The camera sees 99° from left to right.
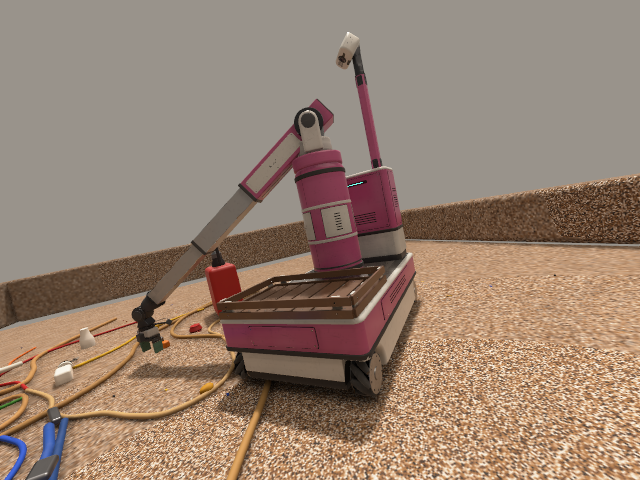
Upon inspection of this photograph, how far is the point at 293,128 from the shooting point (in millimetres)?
1151

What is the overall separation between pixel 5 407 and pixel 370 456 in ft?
5.175

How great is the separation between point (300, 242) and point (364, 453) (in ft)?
13.036

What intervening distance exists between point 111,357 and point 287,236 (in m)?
3.089

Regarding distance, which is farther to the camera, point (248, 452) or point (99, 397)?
point (99, 397)

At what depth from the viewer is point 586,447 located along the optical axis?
0.510m

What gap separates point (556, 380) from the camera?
68.7 cm

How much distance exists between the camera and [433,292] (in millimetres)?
1486

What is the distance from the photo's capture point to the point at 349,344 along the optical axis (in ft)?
2.366

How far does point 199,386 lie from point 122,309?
2.530m

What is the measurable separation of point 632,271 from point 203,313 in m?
2.470

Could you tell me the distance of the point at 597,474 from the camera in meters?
0.463

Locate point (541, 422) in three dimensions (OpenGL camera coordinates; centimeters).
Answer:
(47.3, -39.0, -58.1)

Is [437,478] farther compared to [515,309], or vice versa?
[515,309]

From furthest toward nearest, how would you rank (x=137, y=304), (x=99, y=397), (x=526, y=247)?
(x=137, y=304)
(x=526, y=247)
(x=99, y=397)

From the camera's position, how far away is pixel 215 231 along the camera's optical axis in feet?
3.988

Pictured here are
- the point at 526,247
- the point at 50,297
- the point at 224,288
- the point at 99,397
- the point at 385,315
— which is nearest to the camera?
the point at 385,315

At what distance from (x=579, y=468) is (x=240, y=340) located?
84.6cm

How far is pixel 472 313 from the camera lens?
3.757ft

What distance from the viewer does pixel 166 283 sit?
125.8cm

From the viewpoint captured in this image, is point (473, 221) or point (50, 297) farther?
point (50, 297)

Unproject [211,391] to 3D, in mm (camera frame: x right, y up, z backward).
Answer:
(-377, -526, -944)

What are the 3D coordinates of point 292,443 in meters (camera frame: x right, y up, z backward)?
(-0.067, -0.496, -0.662)
